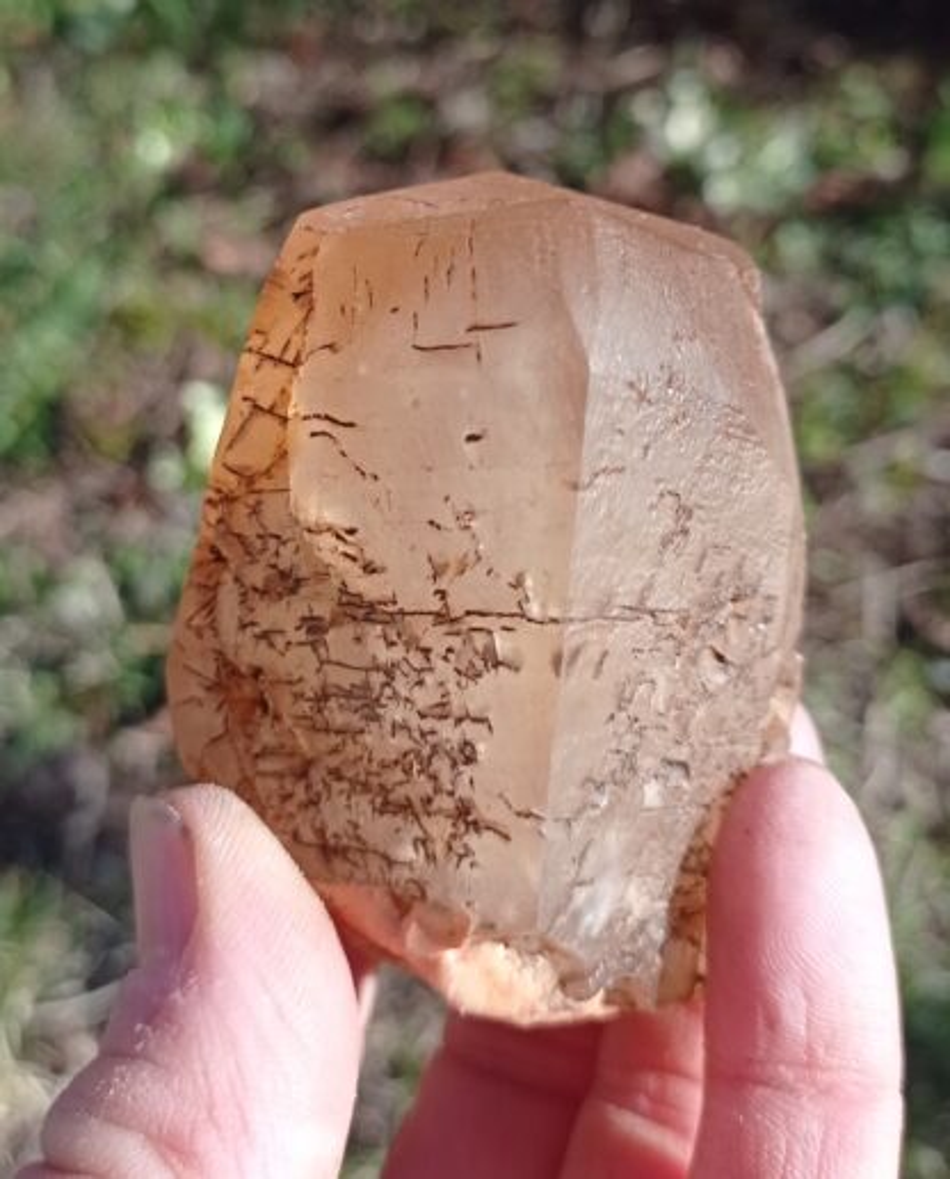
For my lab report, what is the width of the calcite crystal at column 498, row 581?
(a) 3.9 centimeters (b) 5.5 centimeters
b
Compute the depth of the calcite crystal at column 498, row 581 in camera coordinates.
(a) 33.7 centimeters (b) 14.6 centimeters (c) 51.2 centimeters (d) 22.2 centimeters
d
